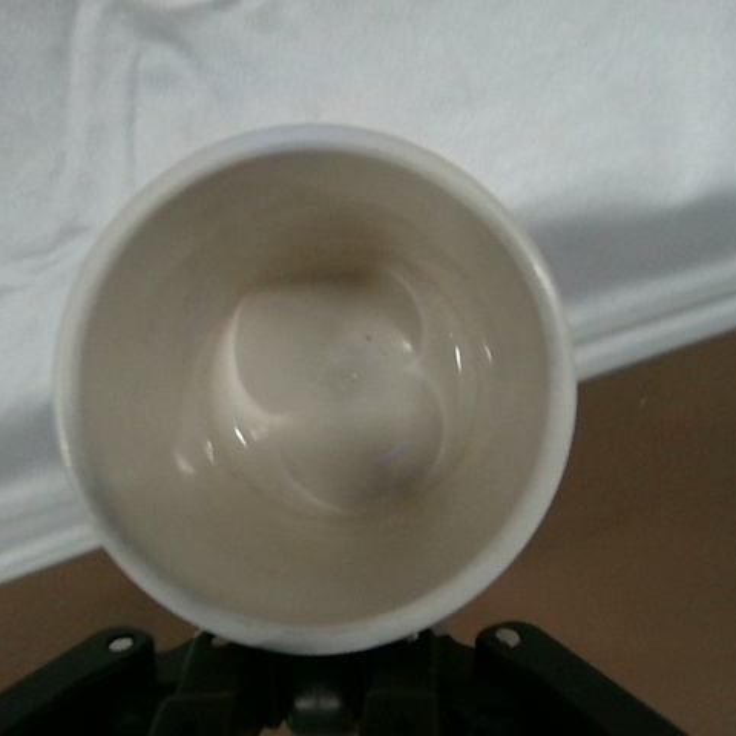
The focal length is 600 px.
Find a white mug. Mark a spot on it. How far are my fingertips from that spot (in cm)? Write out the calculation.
Where the fingertips would meet: at (331, 586), depth ≈ 16.4 cm
White mug: at (316, 387), depth ≈ 15.6 cm
Forward = object depth - fingertip depth = 15.6 - 16.4 = -0.8 cm
Right of the fingertips ≈ -0.3 cm
Down from the fingertips ≈ -5.5 cm
Straight-line distance = √(forward² + right² + down²) = √((-0.8)² + (-0.3)² + (-5.5)²) = 5.6 cm
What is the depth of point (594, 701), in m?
0.088
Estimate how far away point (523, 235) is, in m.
0.106
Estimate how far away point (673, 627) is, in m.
0.228
